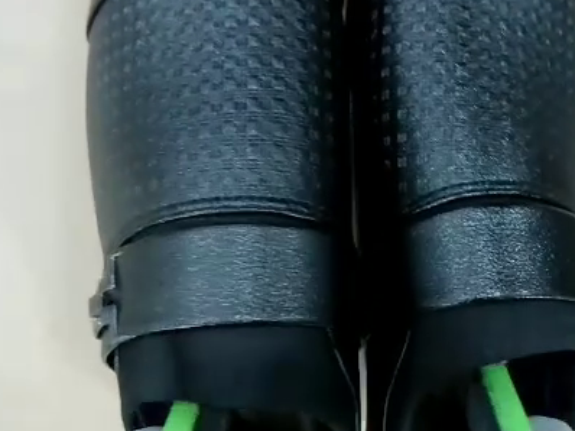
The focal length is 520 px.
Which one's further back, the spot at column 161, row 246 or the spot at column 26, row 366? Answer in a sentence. Of the spot at column 161, row 246 and the spot at column 26, row 366, the one with the larger depth is the spot at column 26, row 366.
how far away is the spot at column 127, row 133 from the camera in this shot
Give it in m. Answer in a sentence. The spot at column 127, row 133 appears at a camera distance of 0.128 m.
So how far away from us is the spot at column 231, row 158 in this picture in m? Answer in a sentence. Seen from the camera, the spot at column 231, row 158 lies at a depth of 0.120 m.
